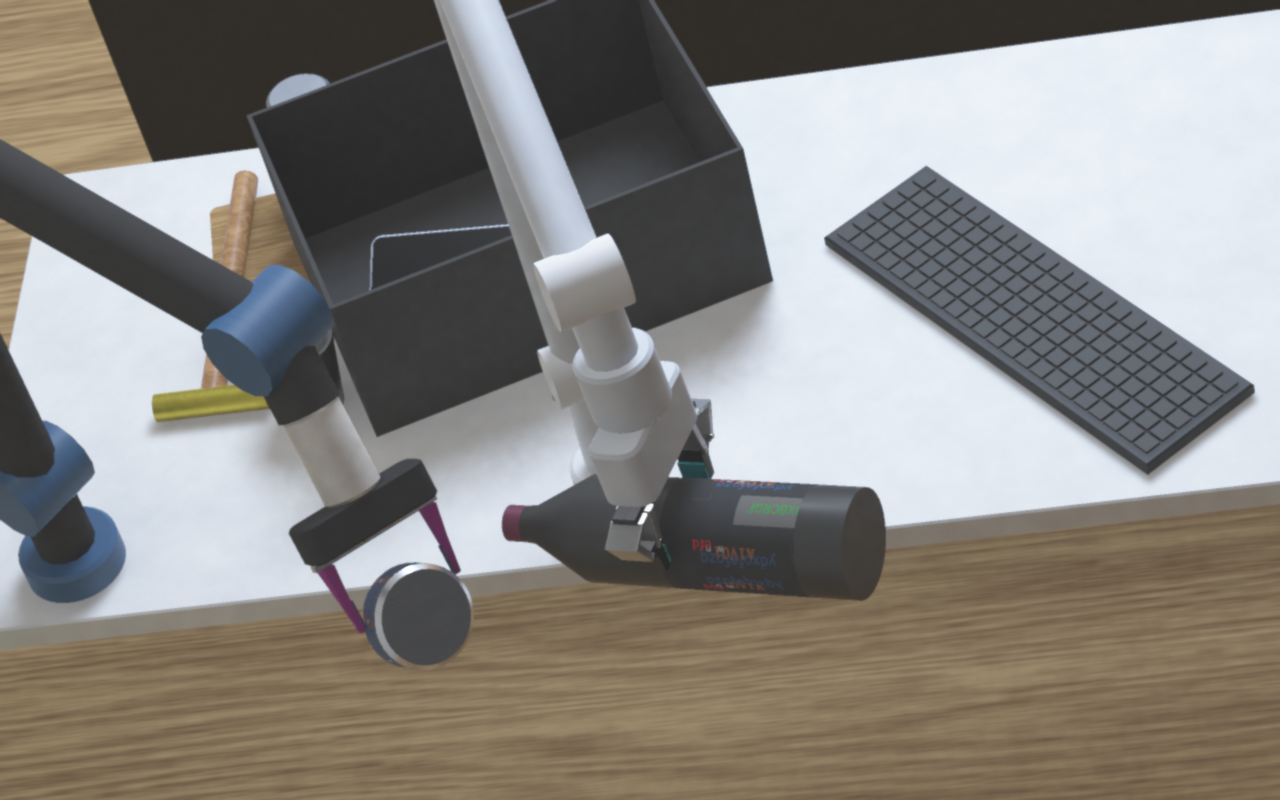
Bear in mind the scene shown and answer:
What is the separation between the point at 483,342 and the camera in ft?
9.964

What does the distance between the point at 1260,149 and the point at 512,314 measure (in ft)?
2.368

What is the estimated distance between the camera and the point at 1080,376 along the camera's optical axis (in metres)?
2.930

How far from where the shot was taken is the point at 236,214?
129.35 inches

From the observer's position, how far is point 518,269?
9.821ft

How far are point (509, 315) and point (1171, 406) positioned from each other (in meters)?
0.605

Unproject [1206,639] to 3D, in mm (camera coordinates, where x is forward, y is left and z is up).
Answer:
(3690, -632, -267)

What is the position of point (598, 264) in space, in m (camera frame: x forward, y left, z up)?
(2.428, 0.030, 0.099)

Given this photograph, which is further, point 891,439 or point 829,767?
point 829,767

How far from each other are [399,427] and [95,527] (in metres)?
0.293

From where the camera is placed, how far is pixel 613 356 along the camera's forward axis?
2471mm

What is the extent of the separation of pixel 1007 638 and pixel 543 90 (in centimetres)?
91.1

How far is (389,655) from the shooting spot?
2618 mm

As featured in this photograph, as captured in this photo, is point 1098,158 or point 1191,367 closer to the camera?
point 1191,367

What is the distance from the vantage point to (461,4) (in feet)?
8.340

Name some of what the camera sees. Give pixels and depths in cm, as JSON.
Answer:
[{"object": "hammer", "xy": [212, 381], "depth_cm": 312.6}, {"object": "keyboard", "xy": [1040, 319], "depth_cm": 298.8}]

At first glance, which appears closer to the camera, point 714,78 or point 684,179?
point 684,179

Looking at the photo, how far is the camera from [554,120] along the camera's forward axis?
129.30 inches
